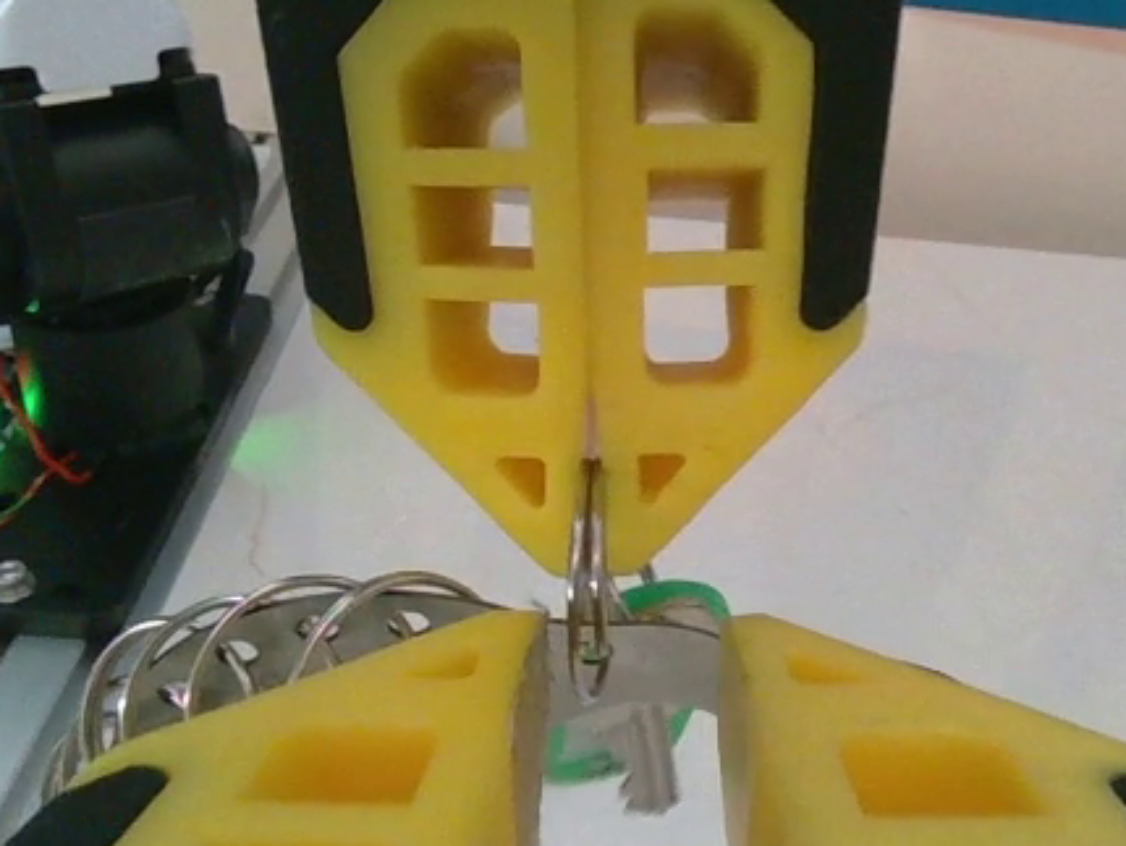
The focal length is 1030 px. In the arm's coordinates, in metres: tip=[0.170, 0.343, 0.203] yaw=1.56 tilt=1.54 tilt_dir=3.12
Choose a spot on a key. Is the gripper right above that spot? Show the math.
Key: at (632, 734)
Where the gripper would land: (624, 717)
Gap right in the image ≈ 0.002 m
Gap up in the image ≈ 0.008 m
Image right, in the arm's axes = (cos(yaw), sin(yaw)) = (cos(1.56), sin(1.56)) = (0.011, 1.000)
Image up, in the arm's axes = (-sin(yaw), cos(yaw)) = (-1.000, 0.011)
Move = gap right × image right + gap up × image up = 0.002 × (0.011, 1.000) + 0.008 × (-1.000, 0.011) = (-0.008, 0.002) m
Goal = tip + move = (0.170, 0.343) + (-0.008, 0.002) = (0.162, 0.345) m
Distance to move = √((-0.008)² + 0.002²) = 0.008 m
Lined up (within 0.02 m)? 0.008 < 0.02, so yes
